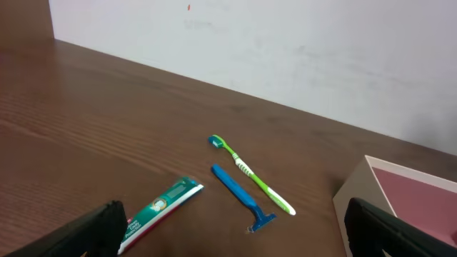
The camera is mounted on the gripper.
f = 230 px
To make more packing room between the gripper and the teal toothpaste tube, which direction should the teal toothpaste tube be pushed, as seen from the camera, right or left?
Left.
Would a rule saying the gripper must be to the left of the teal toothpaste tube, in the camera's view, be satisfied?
No.
